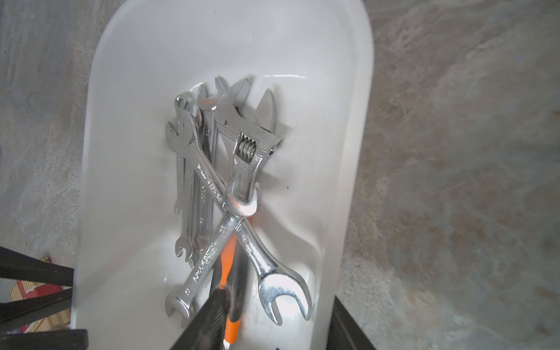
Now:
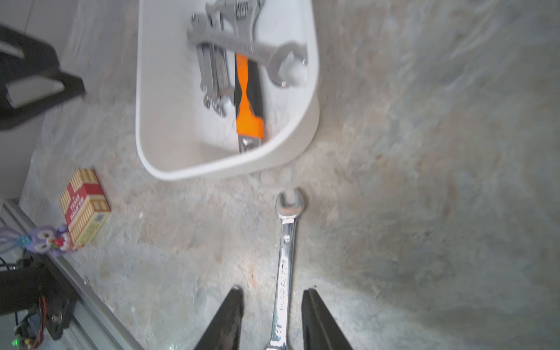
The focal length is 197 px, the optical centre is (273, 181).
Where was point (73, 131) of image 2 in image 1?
[19, 193]
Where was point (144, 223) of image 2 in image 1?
out of view
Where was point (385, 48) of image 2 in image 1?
[435, 296]
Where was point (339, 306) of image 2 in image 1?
out of view
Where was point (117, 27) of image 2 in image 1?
[61, 67]
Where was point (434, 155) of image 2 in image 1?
out of view
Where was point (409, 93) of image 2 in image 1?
out of view
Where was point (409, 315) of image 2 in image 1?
out of view
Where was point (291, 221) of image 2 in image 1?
out of view
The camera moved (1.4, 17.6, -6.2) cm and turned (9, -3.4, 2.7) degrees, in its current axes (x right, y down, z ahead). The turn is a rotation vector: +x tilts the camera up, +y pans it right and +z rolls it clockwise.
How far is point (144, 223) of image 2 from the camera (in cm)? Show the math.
Same point in image 1: out of view, so can't triangulate
Depth ≈ 26.4 cm
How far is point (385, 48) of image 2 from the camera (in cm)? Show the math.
Same point in image 1: (435, 296)
Lens distortion: small, but non-square pixels can throw off triangulation
Depth ≈ 16.0 cm
